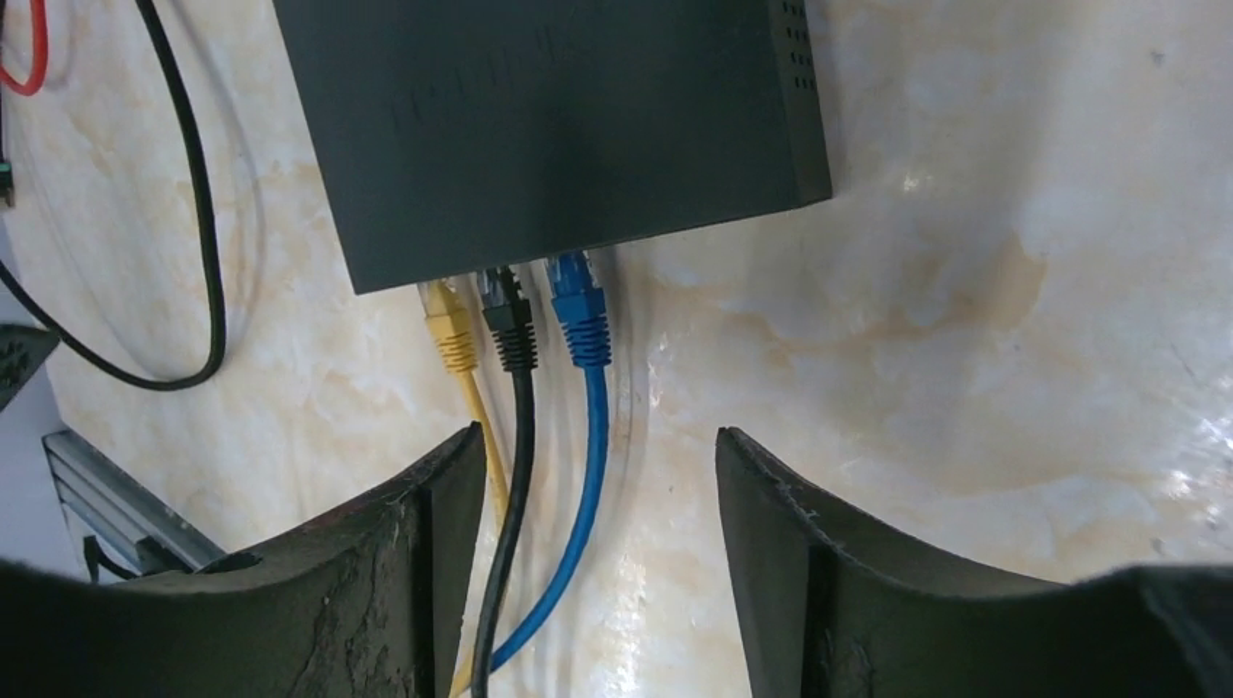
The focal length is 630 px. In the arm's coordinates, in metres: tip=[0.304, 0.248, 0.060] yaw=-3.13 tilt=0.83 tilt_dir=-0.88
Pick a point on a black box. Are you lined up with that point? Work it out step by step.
Black box: pixel (537, 127)
Spot straight below the gripper: (685, 392)
Offset right in the image ≈ -0.028 m
Offset up in the image ≈ 0.071 m
Image right, in the arm's axes = (cos(yaw), sin(yaw)) = (cos(-3.13), sin(-3.13)) = (-1.000, -0.012)
Image up, in the arm's axes = (-sin(yaw), cos(yaw)) = (0.012, -1.000)
Move = offset right × image right + offset up × image up = -0.028 × (-1.000, -0.012) + 0.071 × (0.012, -1.000) = (0.029, -0.071) m
Target = tip + move = (0.304, 0.248) + (0.029, -0.071) = (0.333, 0.177) m
Length of the move = √(0.029² + (-0.071)²) = 0.077 m
Lined up (within 0.02 m)? 0.077 ≥ 0.02, so no
